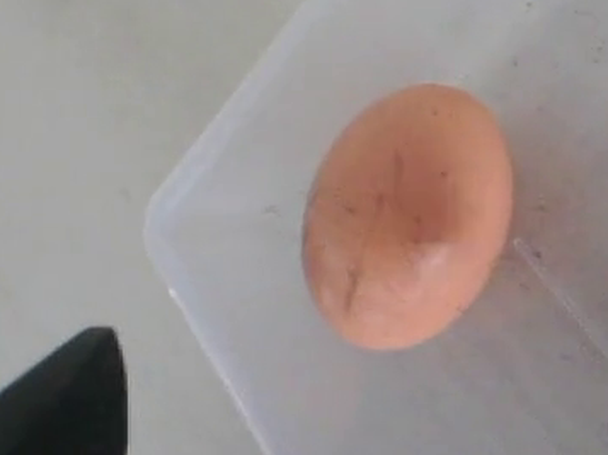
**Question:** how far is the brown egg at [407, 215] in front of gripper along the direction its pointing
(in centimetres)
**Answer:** 4.2 centimetres

